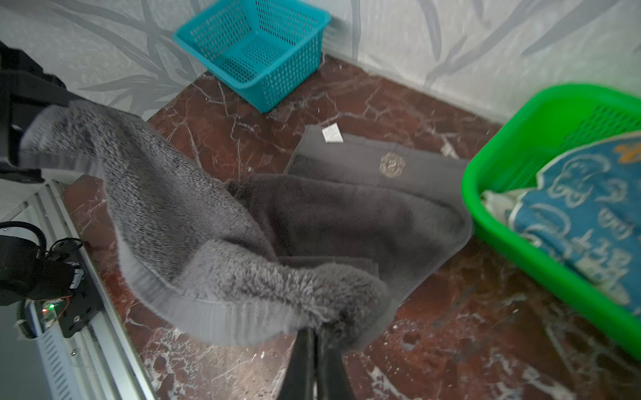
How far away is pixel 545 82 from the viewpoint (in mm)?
376

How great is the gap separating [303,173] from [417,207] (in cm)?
21.9

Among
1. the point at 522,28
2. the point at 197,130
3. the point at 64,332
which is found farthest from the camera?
the point at 197,130

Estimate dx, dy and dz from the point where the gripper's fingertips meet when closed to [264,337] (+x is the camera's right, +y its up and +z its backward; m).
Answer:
(-0.021, -0.009, -0.010)

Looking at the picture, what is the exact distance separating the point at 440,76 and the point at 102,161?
582 mm

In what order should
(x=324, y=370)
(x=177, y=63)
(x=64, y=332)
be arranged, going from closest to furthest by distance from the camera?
(x=324, y=370) < (x=64, y=332) < (x=177, y=63)

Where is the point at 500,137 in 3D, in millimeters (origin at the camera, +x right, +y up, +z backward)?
(256, 82, -307)

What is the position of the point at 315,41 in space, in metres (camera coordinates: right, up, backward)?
(0.007, 0.334, -0.501)

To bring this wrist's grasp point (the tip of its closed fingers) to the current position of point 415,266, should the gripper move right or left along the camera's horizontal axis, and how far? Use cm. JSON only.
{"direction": "right", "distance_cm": 15.0}

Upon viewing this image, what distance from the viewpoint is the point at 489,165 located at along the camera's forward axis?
31.4 cm

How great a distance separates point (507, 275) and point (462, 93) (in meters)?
0.350

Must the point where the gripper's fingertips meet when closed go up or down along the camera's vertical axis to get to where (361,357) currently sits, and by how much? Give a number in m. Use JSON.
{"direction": "down", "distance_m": 0.153}

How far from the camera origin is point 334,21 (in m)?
0.570

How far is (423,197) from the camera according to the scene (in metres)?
0.393

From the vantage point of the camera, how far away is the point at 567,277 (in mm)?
229

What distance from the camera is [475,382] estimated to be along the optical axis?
284mm

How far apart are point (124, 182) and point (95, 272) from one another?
1.380 feet

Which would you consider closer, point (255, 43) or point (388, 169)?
point (388, 169)

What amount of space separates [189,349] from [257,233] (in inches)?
12.47

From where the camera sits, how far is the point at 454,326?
0.310 metres

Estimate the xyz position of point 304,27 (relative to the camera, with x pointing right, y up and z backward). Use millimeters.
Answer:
(-19, 404, -560)

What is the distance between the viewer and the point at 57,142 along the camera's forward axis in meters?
0.183

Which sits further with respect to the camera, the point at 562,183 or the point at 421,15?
the point at 421,15

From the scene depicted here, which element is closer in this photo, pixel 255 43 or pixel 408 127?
pixel 408 127

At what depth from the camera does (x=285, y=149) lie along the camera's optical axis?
0.496m

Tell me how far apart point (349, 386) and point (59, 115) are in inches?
10.88

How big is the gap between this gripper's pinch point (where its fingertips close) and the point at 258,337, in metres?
0.029
